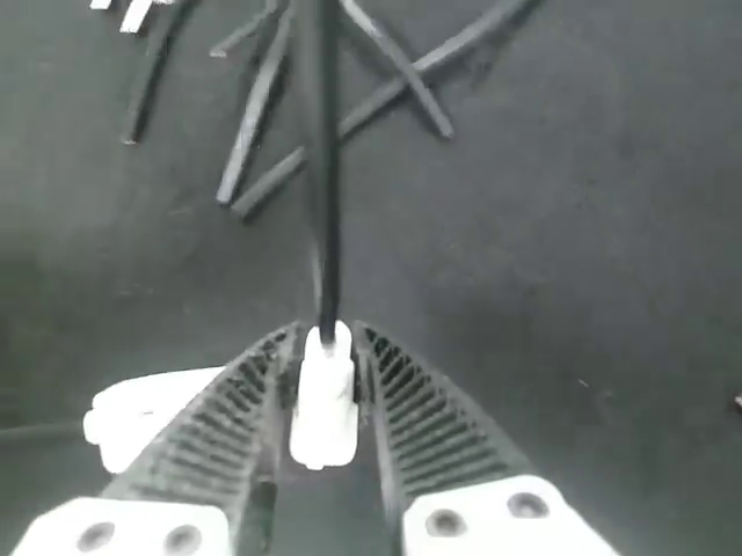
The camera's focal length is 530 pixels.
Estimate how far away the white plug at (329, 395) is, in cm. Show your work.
True size ≈ 1.3 cm
Opposite edges: (299, 394), (353, 397)
Size in the image = √((353 - 299)² + (397 - 394)²) = 54 px
Depth = focal length × true size / size in the image = 530 × 1.3 / 54 = 12.8 cm
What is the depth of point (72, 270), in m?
0.191
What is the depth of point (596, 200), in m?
0.183
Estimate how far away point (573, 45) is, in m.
0.181
